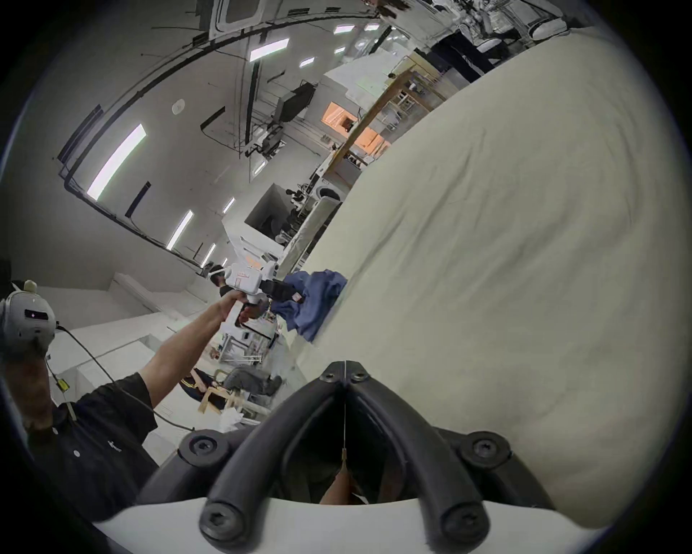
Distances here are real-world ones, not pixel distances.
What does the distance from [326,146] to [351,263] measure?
8.38m

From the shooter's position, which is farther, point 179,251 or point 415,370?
point 179,251

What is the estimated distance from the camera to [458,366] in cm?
14.3

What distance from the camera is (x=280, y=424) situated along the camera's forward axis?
0.176 ft

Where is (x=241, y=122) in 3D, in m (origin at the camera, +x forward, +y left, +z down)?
(5.301, 3.745, -5.548)

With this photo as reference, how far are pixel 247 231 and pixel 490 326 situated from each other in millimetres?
7709

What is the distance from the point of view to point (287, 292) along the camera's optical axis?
1.639 ft

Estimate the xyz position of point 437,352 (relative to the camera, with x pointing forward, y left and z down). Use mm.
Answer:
(170, -84, 69)

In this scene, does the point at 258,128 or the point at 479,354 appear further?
the point at 258,128

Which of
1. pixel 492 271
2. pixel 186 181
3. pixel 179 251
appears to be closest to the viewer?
pixel 492 271

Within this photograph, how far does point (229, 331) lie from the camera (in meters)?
0.48

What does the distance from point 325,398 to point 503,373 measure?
0.12 meters

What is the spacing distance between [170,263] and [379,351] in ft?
25.01

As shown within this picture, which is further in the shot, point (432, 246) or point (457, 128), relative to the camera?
point (457, 128)

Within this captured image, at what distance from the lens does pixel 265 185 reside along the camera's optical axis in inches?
268.76

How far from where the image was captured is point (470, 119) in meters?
0.35

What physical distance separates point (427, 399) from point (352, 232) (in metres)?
0.57

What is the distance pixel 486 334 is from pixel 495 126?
1.246ft

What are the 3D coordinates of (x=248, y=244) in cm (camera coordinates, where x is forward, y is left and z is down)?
(672.5, 348.0, -116.9)

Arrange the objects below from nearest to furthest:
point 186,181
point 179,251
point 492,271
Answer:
point 492,271 → point 186,181 → point 179,251

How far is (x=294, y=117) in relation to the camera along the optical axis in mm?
6407

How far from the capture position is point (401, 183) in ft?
1.69

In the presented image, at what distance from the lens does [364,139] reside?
6.49m
